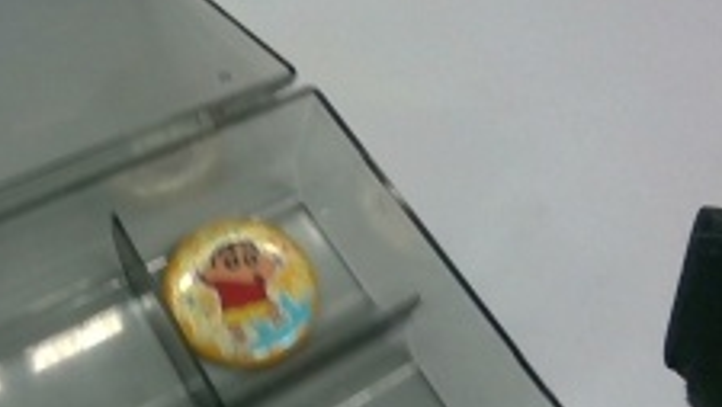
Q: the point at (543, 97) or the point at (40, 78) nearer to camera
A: The point at (40, 78)
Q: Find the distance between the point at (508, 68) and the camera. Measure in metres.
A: Roughly 0.278 m
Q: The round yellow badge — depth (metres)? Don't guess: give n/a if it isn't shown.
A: Roughly 0.196 m
